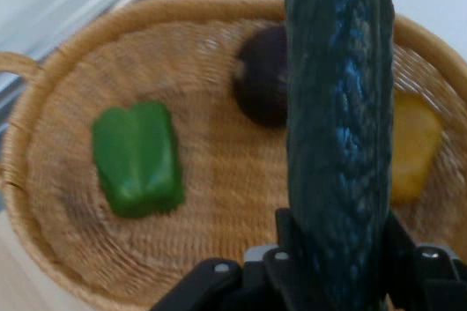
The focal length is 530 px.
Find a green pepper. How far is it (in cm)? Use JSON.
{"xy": [137, 157], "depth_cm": 38.8}
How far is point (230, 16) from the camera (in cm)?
45.4
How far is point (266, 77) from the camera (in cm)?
40.5
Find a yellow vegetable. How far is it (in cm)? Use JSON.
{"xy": [412, 151], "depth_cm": 38.7}
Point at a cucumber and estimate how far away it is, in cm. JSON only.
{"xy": [339, 122], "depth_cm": 15.1}
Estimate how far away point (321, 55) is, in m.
0.15
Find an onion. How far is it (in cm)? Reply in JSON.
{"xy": [261, 88], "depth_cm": 40.9}
